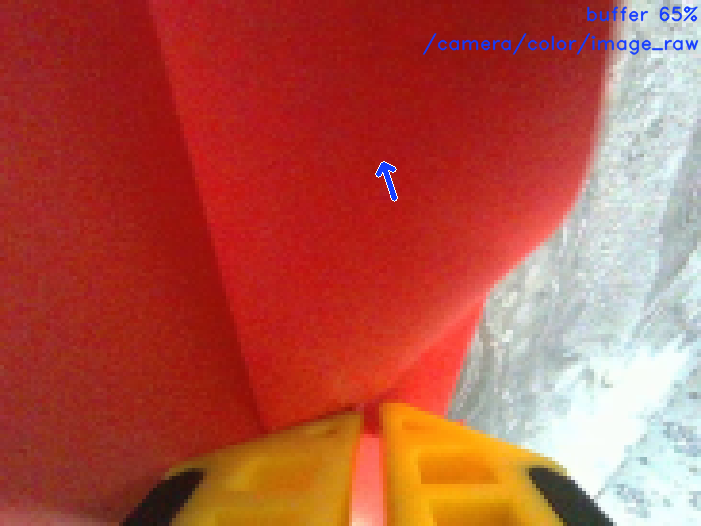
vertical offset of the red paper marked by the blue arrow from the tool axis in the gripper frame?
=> up: 2.3 inches
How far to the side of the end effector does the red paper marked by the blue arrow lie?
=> right: 0.1 inches
